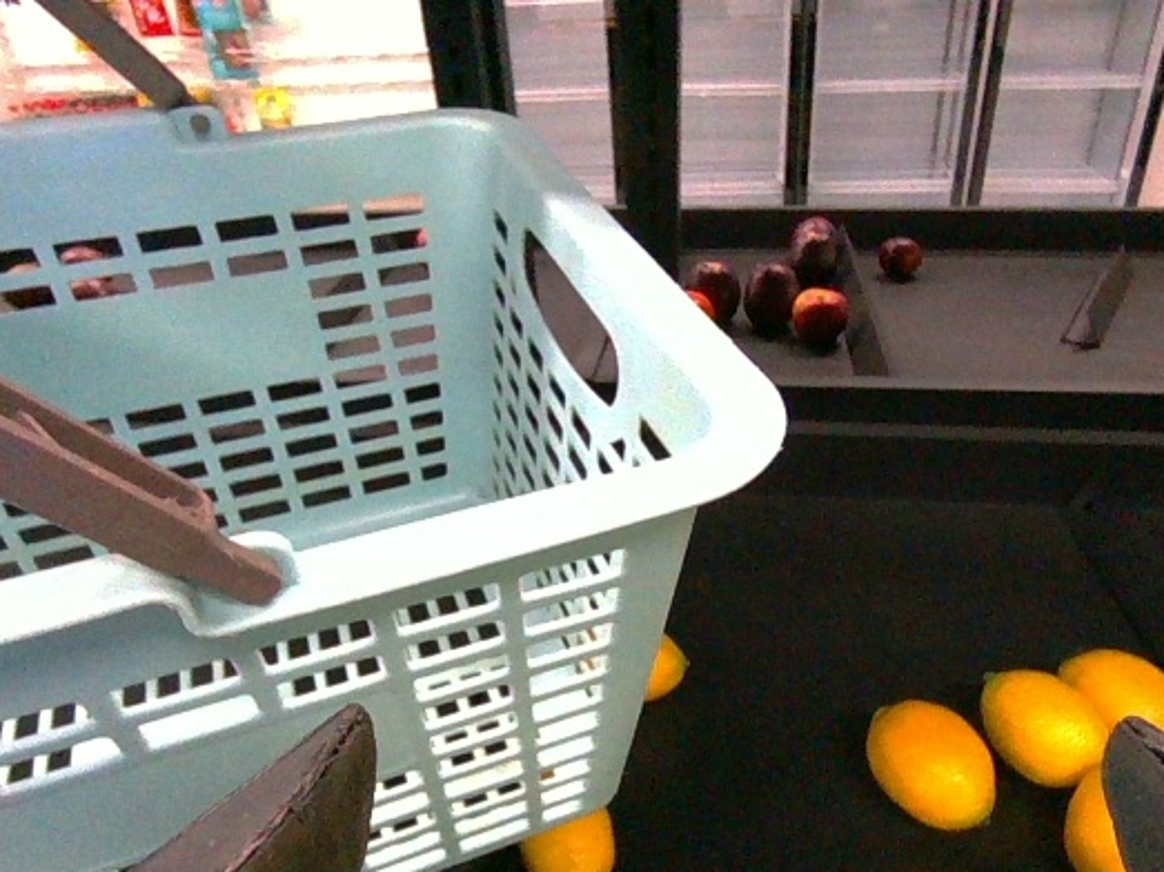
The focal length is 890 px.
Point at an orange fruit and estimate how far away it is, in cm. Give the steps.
Pixel: (929, 761)
Opposite edges: (879, 709), (987, 818)
Apparent span = √((987 − 879)² + (818 − 709)²) = 153 px
True span ≈ 9.2 cm
Depth = focal length × true span ÷ apparent span = 890 × 9.2 ÷ 153 = 53.5 cm
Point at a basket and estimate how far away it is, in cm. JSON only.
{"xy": [519, 635], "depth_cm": 22.6}
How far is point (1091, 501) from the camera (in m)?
0.808
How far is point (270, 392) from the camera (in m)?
0.533
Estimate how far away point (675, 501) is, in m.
0.193
